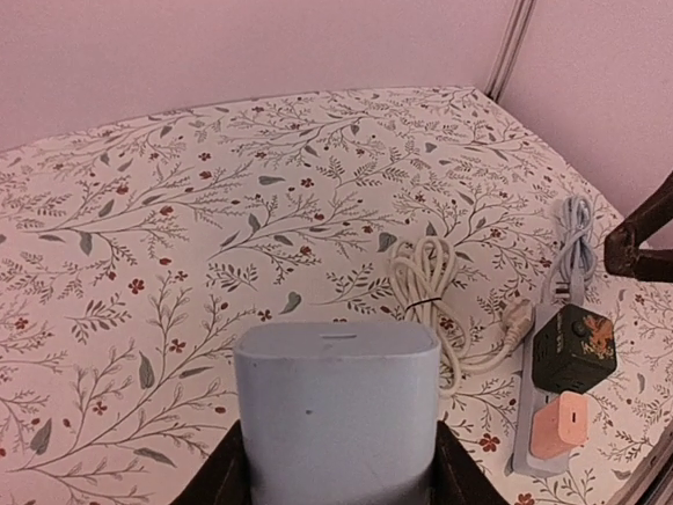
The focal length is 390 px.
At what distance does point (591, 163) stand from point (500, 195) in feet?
0.99

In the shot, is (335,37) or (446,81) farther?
(446,81)

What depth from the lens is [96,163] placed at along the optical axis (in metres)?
0.45

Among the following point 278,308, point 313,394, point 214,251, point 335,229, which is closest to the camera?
point 313,394

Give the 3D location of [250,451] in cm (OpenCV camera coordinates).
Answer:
(-1.8, 4.2, 7.5)

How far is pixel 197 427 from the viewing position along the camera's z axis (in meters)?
0.27

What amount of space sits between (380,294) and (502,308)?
0.13 meters

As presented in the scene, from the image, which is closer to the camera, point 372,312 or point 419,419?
point 419,419

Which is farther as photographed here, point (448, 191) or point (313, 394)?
point (448, 191)

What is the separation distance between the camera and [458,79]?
75.5cm

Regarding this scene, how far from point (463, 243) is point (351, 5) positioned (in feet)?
1.36

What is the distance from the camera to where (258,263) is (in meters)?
0.39

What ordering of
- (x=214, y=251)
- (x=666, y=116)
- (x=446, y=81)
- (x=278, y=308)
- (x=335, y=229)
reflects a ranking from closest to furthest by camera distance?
(x=278, y=308), (x=214, y=251), (x=335, y=229), (x=666, y=116), (x=446, y=81)

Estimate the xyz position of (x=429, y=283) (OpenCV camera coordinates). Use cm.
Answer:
(8.7, 2.9, 36.5)

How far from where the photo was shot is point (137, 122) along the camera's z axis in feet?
1.72

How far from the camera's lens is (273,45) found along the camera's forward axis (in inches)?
21.49

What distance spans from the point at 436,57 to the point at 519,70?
21.3 centimetres

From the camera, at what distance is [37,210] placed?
38.4 cm

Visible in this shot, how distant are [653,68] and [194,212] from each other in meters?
0.74

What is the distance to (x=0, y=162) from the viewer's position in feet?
1.41

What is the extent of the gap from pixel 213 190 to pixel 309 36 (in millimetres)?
308

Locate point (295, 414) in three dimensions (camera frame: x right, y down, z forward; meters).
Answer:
(-0.008, 0.030, 0.070)

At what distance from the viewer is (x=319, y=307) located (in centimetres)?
36.2
